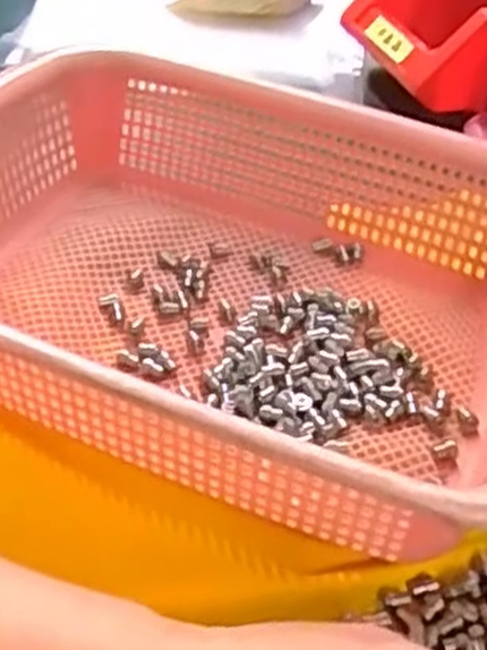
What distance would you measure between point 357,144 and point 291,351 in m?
0.115

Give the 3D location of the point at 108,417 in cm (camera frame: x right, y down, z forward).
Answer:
(-5.0, 3.4, 32.7)

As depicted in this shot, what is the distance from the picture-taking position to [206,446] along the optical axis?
0.311 meters

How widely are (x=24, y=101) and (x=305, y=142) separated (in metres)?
0.145

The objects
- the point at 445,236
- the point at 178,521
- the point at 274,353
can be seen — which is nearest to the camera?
the point at 178,521

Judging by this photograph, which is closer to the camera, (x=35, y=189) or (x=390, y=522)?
(x=390, y=522)

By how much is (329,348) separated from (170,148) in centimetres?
15.1

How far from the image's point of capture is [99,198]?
1.567ft

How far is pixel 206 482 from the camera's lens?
33.4cm

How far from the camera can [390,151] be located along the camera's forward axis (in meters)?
0.438

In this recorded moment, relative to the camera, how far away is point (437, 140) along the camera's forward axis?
1.400ft

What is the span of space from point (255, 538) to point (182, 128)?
9.17 inches

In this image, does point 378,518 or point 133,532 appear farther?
point 133,532

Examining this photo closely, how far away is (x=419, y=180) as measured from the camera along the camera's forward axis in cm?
43.9

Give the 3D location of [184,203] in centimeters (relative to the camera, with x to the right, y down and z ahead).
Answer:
(-3.3, -6.7, 48.1)

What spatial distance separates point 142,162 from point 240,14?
25.5cm

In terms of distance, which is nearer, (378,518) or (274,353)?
(378,518)

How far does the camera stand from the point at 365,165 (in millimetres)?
448

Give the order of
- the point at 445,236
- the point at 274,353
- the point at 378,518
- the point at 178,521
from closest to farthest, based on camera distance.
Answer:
the point at 378,518 → the point at 178,521 → the point at 274,353 → the point at 445,236

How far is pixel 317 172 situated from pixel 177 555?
0.214m

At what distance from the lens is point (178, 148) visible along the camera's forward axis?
18.87 inches

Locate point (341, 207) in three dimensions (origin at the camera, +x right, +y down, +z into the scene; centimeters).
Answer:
(5.1, -6.2, 46.5)

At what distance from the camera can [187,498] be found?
34.2 cm
